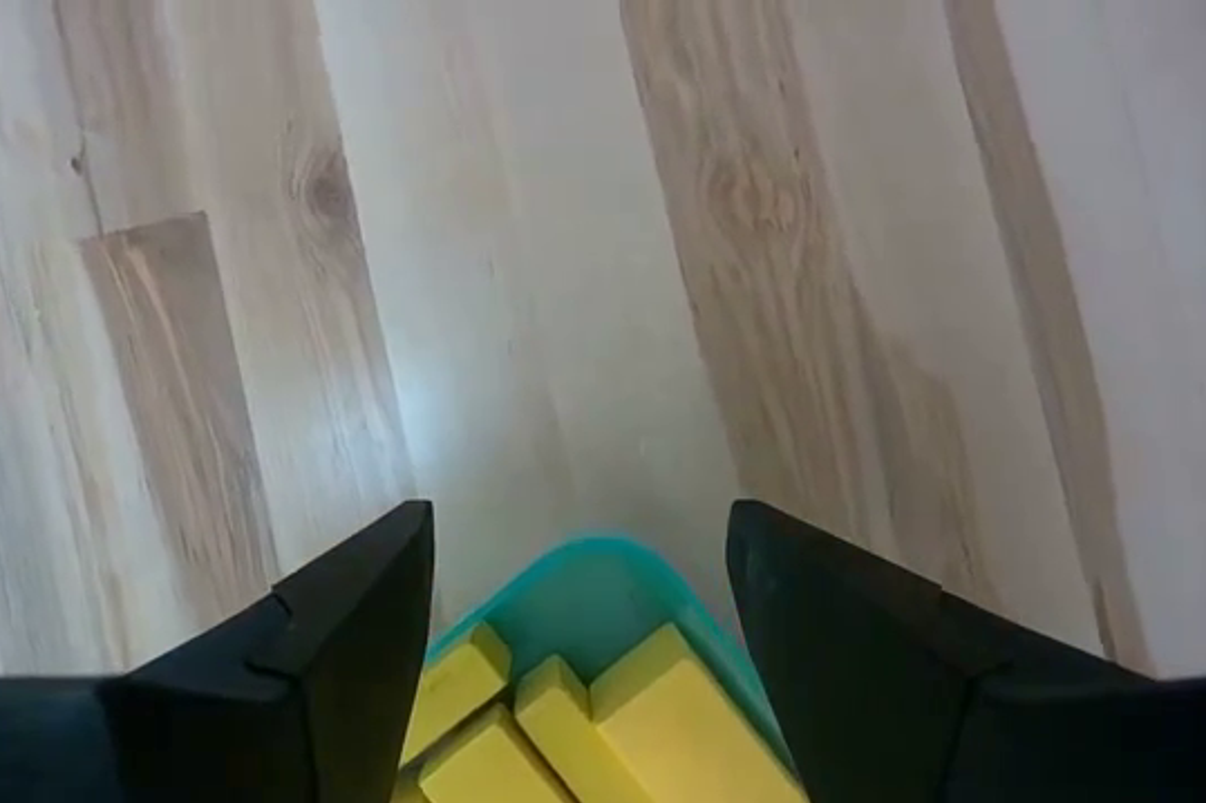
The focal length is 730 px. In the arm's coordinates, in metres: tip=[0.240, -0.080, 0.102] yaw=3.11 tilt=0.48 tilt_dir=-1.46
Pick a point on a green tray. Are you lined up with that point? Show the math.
Green tray: at (578, 587)
Where the gripper would land: (580, 522)
Error right in the image ≈ 0.000 m
Error up in the image ≈ -0.018 m
Image right, in the arm's axes = (cos(yaw), sin(yaw)) = (cos(3.11), sin(3.11)) = (-1.000, 0.032)
Image up, in the arm's axes = (-sin(yaw), cos(yaw)) = (-0.032, -1.000)
Move = error right × image right + error up × image up = 0.000 × (-1.000, 0.032) + (-0.018) × (-0.032, -1.000) = (0.001, 0.018) m
Goal = tip + move = (0.240, -0.080) + (0.001, 0.018) = (0.241, -0.062) m
Distance to move = √(0.001² + 0.018²) = 0.018 m
Lined up (within 0.02 m)? 0.018 < 0.02, so yes
